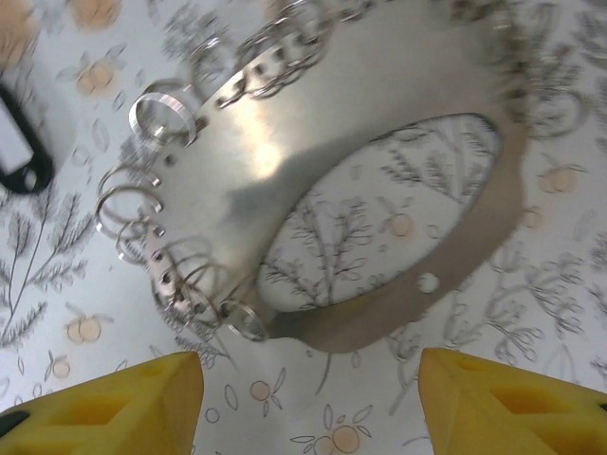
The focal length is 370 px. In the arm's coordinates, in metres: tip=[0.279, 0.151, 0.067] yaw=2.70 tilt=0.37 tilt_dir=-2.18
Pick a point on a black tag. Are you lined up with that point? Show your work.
Black tag: pixel (22, 152)
Where the gripper would land: (299, 304)
Error right in the picture ~ -0.104 m
Error up in the picture ~ 0.063 m
Picture right, in the arm's axes = (cos(yaw), sin(yaw)) = (cos(2.70), sin(2.70)) = (-0.904, 0.427)
Picture up, in the arm's axes = (-sin(yaw), cos(yaw)) = (-0.427, -0.904)
Move = error right * picture right + error up * picture up = -0.104 * (-0.904, 0.427) + 0.063 * (-0.427, -0.904) = (0.067, -0.101) m
New position = tip + move = (0.279, 0.151) + (0.067, -0.101) = (0.346, 0.050) m
Length of the move = sqrt(0.067**2 + (-0.101)**2) = 0.121 m
Lined up (within 0.02 m)? 0.121 >= 0.02, so no
